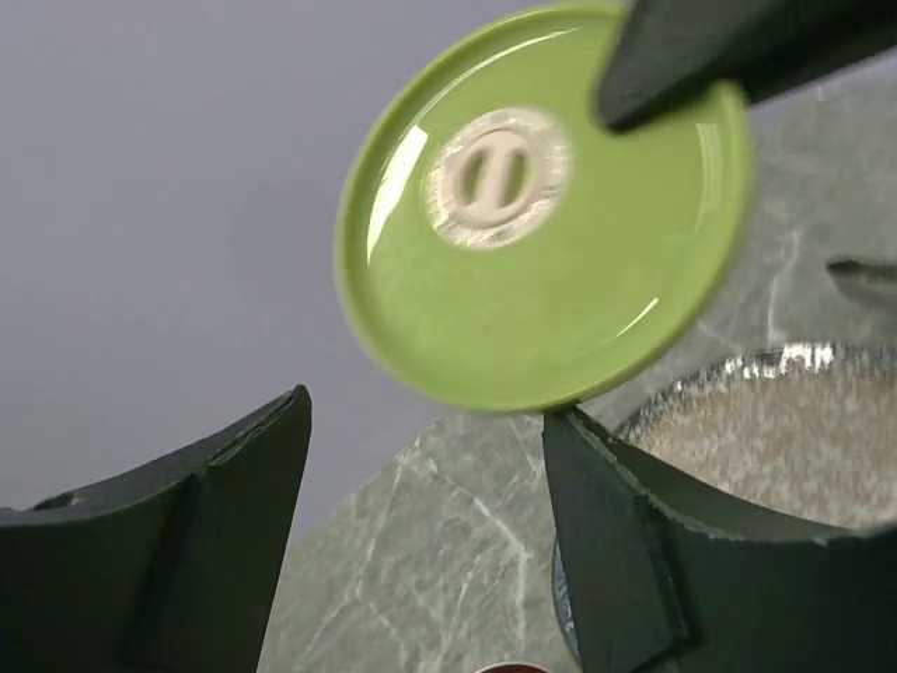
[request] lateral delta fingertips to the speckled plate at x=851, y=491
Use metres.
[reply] Right 0.231m
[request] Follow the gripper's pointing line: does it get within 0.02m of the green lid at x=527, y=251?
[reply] No
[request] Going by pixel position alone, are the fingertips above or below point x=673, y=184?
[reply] Below
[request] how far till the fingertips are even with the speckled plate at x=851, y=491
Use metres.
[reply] Approx. 0.049m
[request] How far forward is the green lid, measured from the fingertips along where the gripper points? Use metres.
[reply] Approx. 0.029m
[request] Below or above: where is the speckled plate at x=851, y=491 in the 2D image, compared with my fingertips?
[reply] Below
